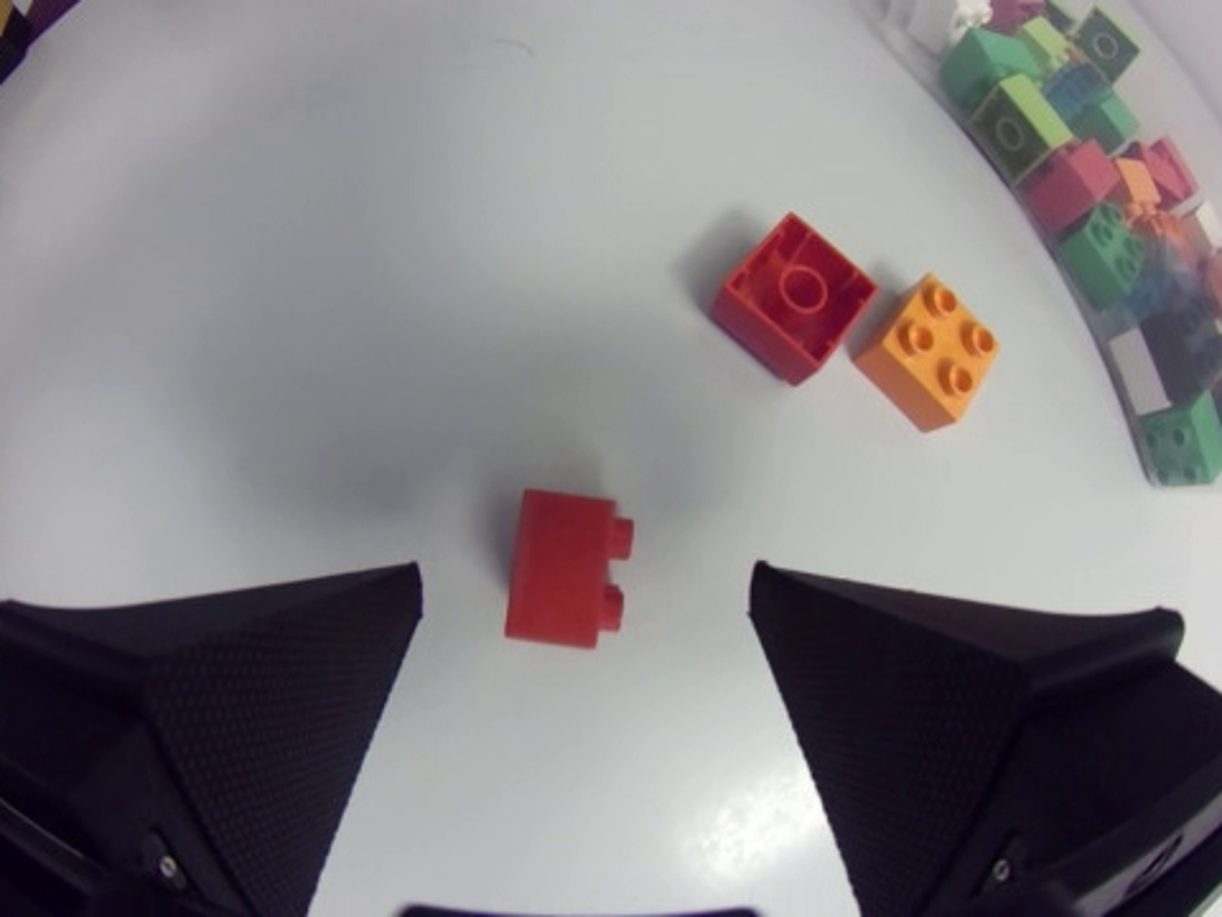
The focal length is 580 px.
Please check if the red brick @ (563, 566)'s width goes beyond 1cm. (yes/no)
Yes

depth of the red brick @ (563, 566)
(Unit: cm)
11.5

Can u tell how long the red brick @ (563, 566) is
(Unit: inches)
1.2

